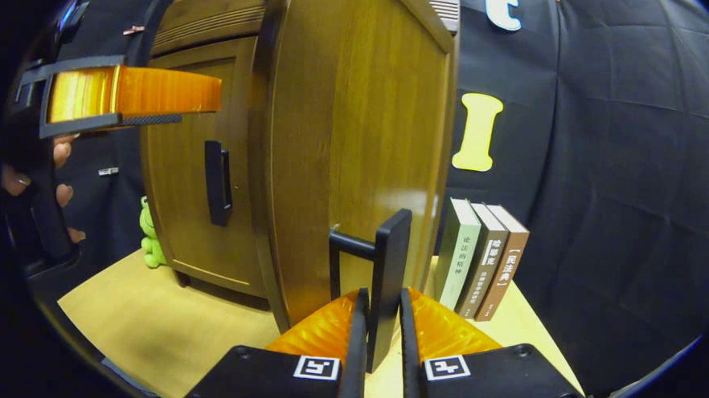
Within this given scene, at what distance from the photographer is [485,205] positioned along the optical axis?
560mm

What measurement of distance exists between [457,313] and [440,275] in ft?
0.395

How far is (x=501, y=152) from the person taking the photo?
860 mm

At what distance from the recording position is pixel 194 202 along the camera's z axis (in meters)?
0.403

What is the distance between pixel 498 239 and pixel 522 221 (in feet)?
2.395

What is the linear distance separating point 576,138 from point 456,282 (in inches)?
31.00

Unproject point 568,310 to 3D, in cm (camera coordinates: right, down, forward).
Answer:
(83.5, 55.8, 67.4)

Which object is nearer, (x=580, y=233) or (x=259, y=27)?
(x=259, y=27)

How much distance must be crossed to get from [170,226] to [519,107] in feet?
3.855

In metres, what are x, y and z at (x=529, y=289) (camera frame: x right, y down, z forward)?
(0.790, 0.509, 0.928)

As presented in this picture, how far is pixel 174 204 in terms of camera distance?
412 millimetres

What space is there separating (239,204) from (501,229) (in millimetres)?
464

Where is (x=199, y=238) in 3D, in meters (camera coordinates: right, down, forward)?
(-0.308, 0.096, 0.439)

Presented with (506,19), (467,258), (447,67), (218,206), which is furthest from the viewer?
(506,19)

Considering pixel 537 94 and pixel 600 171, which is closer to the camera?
pixel 600 171

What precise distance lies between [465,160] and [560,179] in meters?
0.428

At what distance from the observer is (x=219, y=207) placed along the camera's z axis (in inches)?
14.31

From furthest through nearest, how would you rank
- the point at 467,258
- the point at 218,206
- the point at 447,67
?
the point at 467,258
the point at 218,206
the point at 447,67

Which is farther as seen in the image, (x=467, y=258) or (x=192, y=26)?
(x=467, y=258)

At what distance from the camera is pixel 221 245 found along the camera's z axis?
0.437m

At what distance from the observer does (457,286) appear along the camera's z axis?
1.681 feet

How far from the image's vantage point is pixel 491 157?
2.862 feet

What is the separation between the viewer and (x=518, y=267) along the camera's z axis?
1.008 metres
